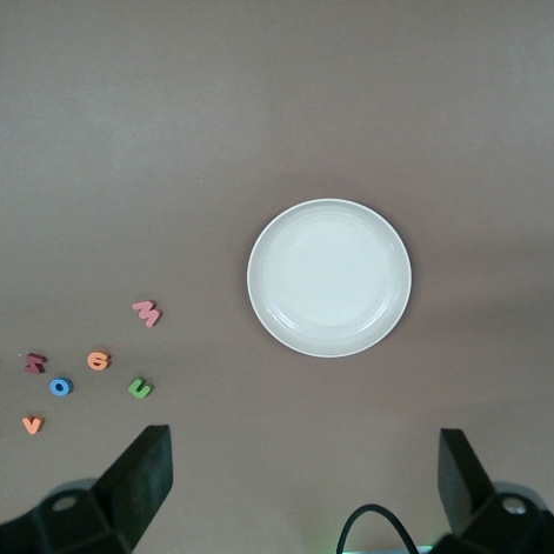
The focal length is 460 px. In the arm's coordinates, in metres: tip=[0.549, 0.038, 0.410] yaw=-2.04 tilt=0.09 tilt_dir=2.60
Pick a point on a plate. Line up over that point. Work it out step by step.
Plate: pixel (329, 274)
Going straight down, the gripper lands at: (329, 253)
Offset right in the image ≈ 0.001 m
Offset up in the image ≈ -0.026 m
Image right, in the arm's axes = (cos(yaw), sin(yaw)) = (cos(-2.04), sin(-2.04)) = (-0.452, -0.892)
Image up, in the arm's axes = (-sin(yaw), cos(yaw)) = (0.892, -0.452)
Move = offset right × image right + offset up × image up = 0.001 × (-0.452, -0.892) + (-0.026) × (0.892, -0.452) = (-0.024, 0.011) m
Target = tip + move = (0.549, 0.038) + (-0.024, 0.011) = (0.525, 0.049) m
Distance to move = √((-0.024)² + 0.011²) = 0.026 m
Lined up before moving (within 0.02 m)? 0.026 ≥ 0.02, so no
